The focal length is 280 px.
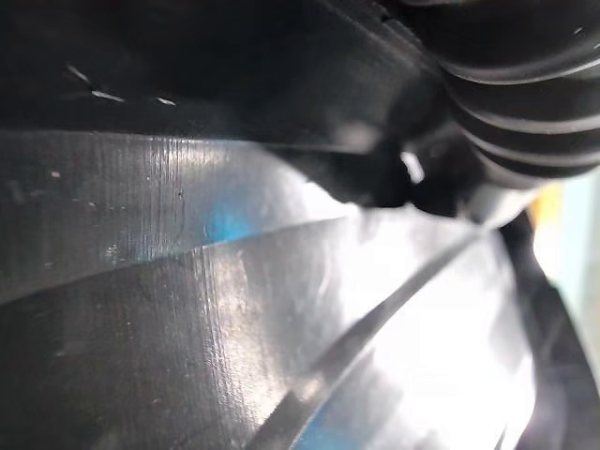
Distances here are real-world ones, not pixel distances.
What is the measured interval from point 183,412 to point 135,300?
0.028 meters

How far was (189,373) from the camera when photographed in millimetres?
67

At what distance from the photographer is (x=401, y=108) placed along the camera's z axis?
9.1cm

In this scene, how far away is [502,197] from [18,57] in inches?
4.78

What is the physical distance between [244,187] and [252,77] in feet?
0.092

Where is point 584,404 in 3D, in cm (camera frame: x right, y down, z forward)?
(17.7, 11.0, 17.9)

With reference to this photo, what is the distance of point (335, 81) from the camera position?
7.5 centimetres

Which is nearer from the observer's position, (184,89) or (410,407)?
(184,89)

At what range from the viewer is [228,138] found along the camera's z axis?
0.077 meters

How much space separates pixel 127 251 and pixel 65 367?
2.4 centimetres

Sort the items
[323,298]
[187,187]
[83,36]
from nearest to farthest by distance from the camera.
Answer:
[83,36], [187,187], [323,298]

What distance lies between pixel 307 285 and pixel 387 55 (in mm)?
68

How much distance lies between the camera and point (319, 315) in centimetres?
9.3

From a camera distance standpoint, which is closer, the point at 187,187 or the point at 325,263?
the point at 187,187

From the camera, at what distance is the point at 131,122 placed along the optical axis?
61mm

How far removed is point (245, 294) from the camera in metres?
0.080

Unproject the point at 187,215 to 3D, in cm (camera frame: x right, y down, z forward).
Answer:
(-3.0, -0.4, 7.1)

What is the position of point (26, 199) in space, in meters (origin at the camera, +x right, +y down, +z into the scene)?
(-0.052, -0.006, 0.051)

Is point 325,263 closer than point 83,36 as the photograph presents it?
No

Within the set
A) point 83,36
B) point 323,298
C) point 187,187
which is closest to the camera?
point 83,36

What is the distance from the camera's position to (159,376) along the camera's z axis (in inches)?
2.47

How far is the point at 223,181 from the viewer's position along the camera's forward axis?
77 millimetres

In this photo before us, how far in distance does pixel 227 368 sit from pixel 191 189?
47 millimetres
